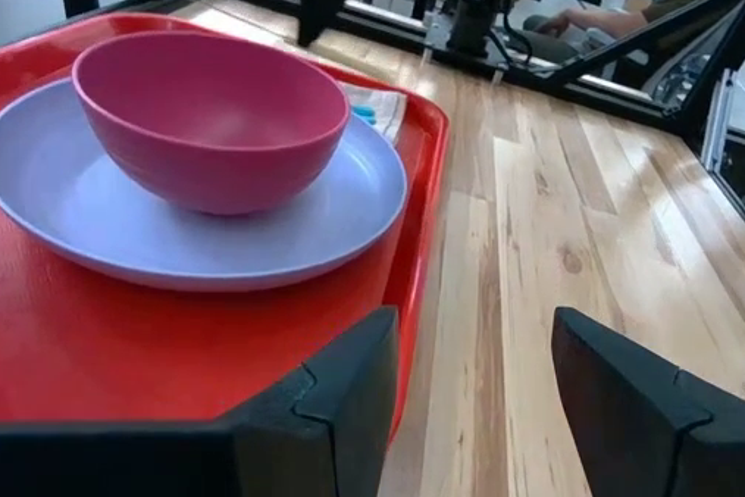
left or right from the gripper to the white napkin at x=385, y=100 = Left.
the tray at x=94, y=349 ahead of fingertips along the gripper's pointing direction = 0.099 m.
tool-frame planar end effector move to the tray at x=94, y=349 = Left by 0.176 m, down by 0.066 m.
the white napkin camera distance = 0.504 m.
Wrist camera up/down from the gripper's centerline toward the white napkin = Up.
